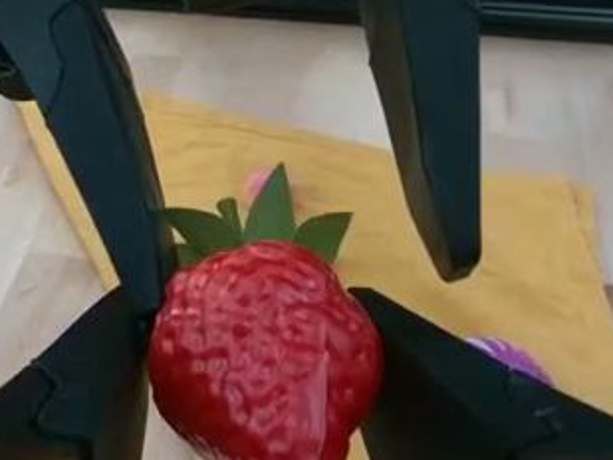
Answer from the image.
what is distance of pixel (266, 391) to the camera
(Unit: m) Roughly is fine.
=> Roughly 0.08m
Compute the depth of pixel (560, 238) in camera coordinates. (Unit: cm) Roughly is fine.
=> Roughly 40cm
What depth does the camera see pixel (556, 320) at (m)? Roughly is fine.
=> Roughly 0.36m
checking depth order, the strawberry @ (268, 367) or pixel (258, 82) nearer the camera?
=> The strawberry @ (268, 367)
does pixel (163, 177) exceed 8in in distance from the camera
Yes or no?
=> Yes
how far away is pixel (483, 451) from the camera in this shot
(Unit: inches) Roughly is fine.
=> Roughly 3in
